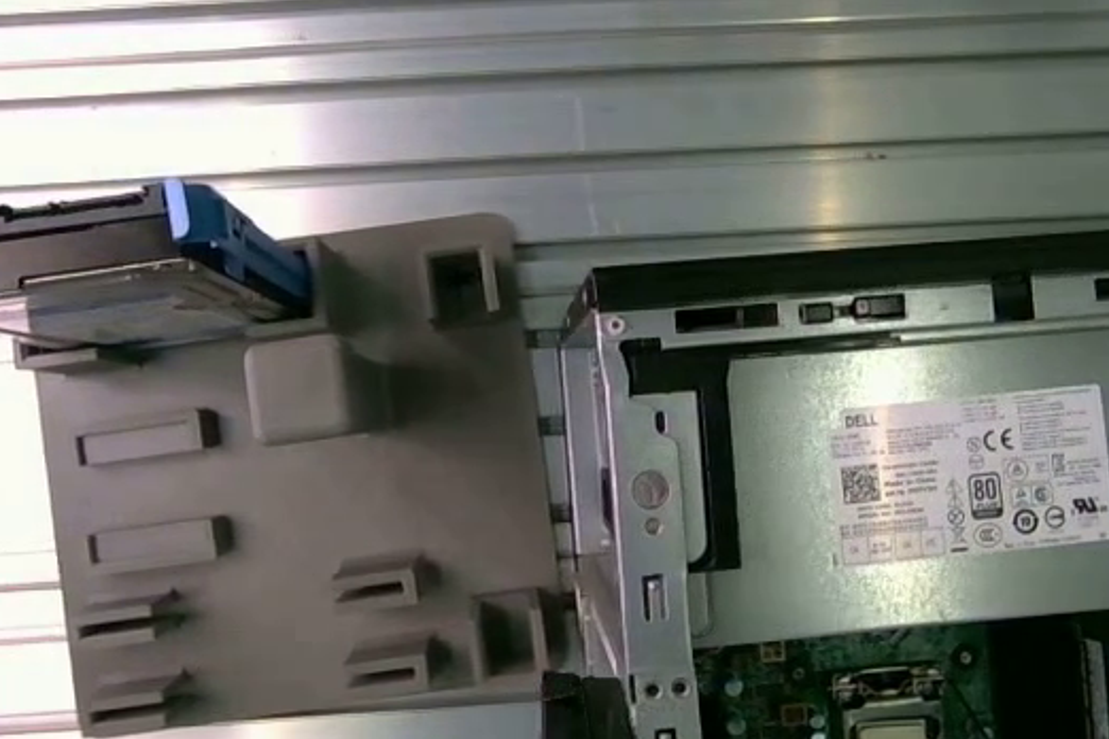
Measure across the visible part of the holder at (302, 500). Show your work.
True size ≈ 21.7 cm
Opposite edges: (51, 512), (540, 451)
Size in pixels = √((540 − 51)² + (512 − 451)²) = 493 px
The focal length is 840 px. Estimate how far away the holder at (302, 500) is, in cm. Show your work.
Distance from the camera = focal length × true size / size in pixels = 840 × 21.7 / 493 = 37.0 cm
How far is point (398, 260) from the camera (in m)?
0.38
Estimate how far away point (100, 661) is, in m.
0.37
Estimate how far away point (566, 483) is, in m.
0.38
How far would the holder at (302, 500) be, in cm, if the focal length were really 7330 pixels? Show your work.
Distance from the camera = focal length × true size / size in pixels = 7330 × 21.7 / 493 = 322.6 cm
